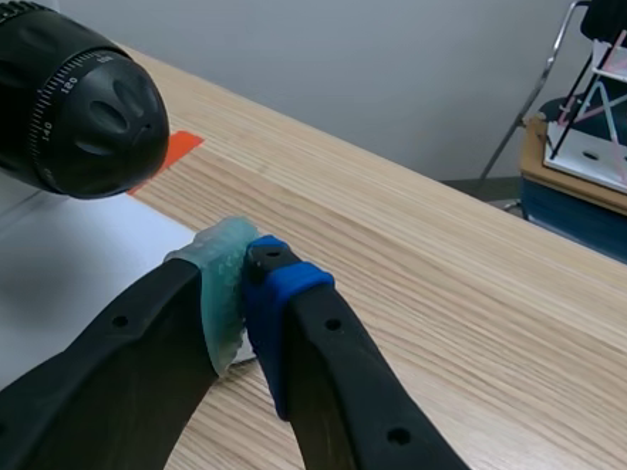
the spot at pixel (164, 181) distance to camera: 35.3 cm
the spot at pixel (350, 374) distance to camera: 7.7 cm
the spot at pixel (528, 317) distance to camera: 31.0 cm
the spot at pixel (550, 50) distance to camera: 115.4 cm
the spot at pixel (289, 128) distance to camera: 41.4 cm
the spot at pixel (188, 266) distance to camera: 10.4 cm
